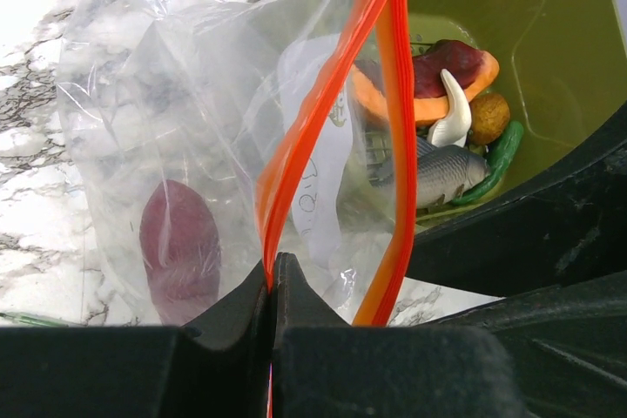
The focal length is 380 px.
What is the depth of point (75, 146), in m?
0.298
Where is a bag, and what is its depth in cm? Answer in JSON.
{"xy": [190, 132], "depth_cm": 32.8}
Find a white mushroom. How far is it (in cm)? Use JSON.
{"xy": [449, 130], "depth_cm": 41.3}
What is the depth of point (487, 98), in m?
0.446
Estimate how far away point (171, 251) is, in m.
0.301
